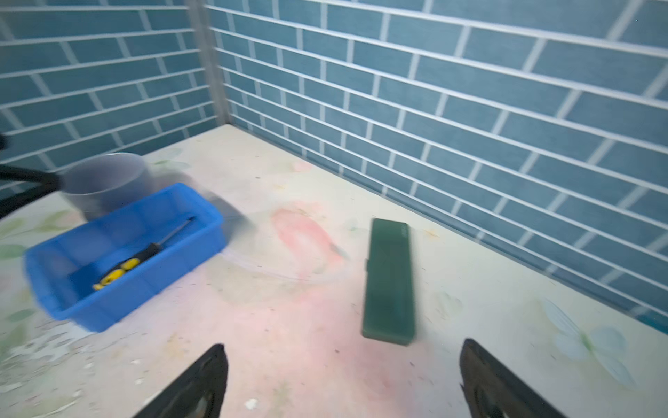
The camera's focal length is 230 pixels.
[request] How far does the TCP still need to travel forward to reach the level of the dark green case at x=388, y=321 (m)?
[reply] About 0.160 m
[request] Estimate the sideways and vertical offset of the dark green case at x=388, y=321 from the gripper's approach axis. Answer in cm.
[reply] Right 6.6 cm; down 17.2 cm
